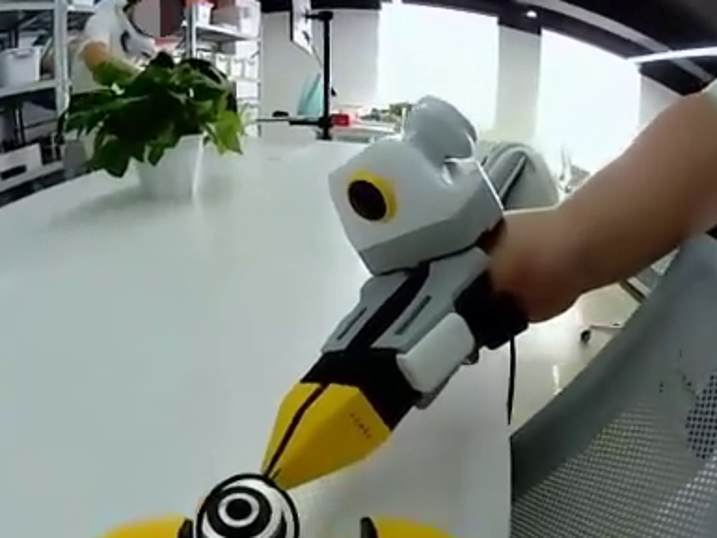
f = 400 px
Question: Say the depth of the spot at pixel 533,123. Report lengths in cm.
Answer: ~480.2 cm.

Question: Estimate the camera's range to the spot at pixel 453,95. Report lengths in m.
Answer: ~4.912 m.

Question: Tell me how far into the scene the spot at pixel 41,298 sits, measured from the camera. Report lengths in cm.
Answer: ~34.4 cm.

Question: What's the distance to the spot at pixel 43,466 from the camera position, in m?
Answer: ~0.163 m.

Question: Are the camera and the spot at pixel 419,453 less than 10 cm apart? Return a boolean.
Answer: False

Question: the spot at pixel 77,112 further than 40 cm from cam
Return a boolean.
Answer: True

